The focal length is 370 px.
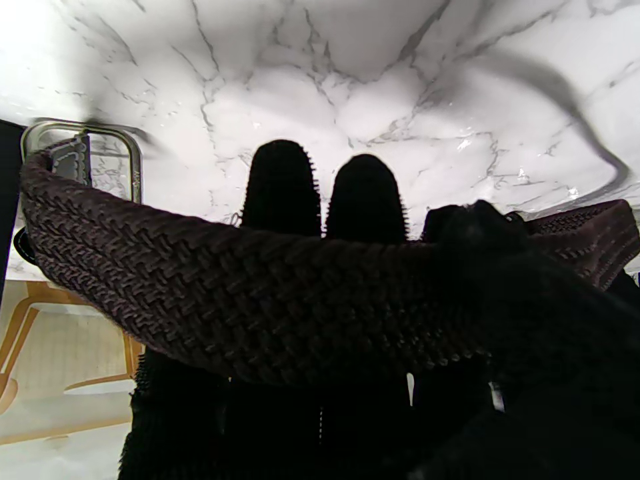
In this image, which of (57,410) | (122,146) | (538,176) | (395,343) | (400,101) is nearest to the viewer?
(395,343)

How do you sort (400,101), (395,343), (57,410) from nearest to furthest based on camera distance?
(395,343)
(400,101)
(57,410)

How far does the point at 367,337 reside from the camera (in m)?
0.081

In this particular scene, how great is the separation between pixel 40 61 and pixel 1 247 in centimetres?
7.2

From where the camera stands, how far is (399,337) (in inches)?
3.32

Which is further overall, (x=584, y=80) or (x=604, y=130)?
(x=604, y=130)

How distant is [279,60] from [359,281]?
0.094 m

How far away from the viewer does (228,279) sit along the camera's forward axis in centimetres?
7.6

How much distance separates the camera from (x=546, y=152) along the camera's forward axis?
0.203 metres

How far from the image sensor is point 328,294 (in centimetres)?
7.7

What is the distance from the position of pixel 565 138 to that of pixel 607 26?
8.0cm

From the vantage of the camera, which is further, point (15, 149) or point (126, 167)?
point (126, 167)

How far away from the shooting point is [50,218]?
9.4cm

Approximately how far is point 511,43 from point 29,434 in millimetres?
655

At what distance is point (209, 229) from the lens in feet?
0.254

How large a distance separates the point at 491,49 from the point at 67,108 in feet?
0.545

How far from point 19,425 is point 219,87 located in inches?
22.33

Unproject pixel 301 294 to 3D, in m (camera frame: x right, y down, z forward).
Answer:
(-0.004, 0.011, 0.076)

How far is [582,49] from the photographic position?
12.9cm

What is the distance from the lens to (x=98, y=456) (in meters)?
0.524

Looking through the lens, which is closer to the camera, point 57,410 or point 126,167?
point 126,167

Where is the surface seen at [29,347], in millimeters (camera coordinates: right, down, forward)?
(-397, 148, 526)

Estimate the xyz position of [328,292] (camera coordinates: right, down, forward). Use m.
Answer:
(0.002, 0.011, 0.077)
